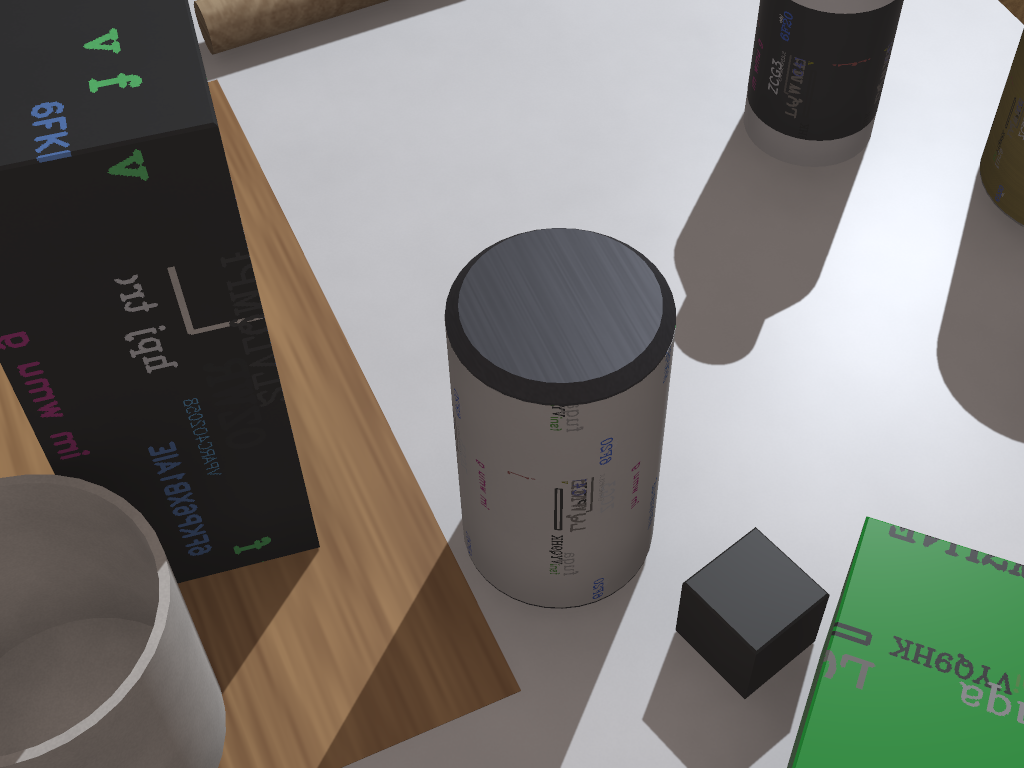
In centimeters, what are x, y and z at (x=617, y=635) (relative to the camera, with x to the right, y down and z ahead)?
(3.5, 8.4, 47.2)

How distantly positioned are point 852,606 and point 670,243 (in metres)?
0.235

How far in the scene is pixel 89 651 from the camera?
46.7 cm

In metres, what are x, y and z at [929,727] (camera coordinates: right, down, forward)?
(0.105, 0.087, 0.357)

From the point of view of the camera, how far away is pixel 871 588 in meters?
0.382

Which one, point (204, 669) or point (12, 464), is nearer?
point (204, 669)

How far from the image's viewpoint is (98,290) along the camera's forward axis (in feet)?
1.216

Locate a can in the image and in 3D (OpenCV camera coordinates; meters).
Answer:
[559,411], at (0.013, 0.008, 0.387)

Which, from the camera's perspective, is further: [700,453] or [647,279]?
[700,453]

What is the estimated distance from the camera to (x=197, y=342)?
39.6 centimetres

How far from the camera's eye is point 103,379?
397 mm

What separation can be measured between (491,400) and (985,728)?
15.4 centimetres

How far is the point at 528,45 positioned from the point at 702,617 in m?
0.318

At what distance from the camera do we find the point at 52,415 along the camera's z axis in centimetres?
40.3

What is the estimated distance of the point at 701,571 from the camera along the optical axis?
44.9 cm

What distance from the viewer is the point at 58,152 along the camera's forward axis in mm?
335

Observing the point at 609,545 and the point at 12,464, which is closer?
the point at 609,545

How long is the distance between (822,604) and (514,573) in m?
0.099
